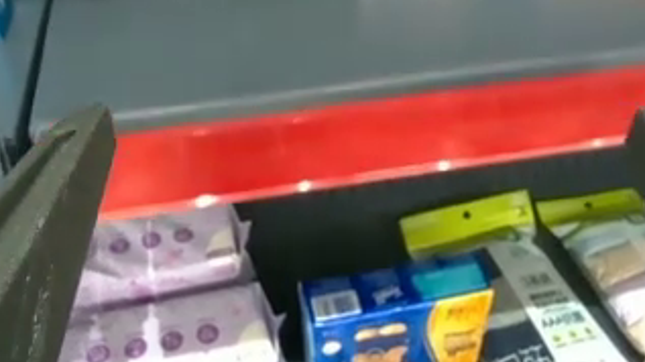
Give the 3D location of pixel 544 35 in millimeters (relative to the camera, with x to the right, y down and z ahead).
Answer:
(118, -77, 348)

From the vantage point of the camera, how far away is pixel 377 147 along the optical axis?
32.8 cm

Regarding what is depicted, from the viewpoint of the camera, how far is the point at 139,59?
13.43 inches

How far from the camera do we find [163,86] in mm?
323

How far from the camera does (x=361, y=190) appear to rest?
788 millimetres

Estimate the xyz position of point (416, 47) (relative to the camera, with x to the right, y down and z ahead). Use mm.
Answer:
(49, -69, 342)

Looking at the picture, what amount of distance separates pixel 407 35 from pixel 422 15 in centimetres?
2.4

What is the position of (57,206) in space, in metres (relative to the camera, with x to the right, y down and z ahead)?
(-0.040, 0.004, 0.100)

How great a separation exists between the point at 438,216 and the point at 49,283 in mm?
697

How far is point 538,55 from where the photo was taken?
1.094 ft

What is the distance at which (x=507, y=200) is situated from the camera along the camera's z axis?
2.557 ft

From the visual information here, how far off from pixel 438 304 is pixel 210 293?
0.21m

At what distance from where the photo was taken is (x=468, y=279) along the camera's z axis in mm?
579

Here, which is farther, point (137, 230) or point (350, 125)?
point (137, 230)

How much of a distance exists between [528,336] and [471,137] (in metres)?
0.39

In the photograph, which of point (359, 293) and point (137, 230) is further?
point (137, 230)

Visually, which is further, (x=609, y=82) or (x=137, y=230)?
(x=137, y=230)

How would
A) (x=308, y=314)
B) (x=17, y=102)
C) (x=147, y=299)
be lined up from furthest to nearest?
(x=147, y=299) → (x=308, y=314) → (x=17, y=102)

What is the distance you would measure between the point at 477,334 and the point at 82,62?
0.43 meters

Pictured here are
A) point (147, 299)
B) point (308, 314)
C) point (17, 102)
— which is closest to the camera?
point (17, 102)

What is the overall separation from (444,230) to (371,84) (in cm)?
47.0

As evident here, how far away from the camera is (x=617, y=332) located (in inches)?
27.11

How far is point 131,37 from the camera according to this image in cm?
35.8
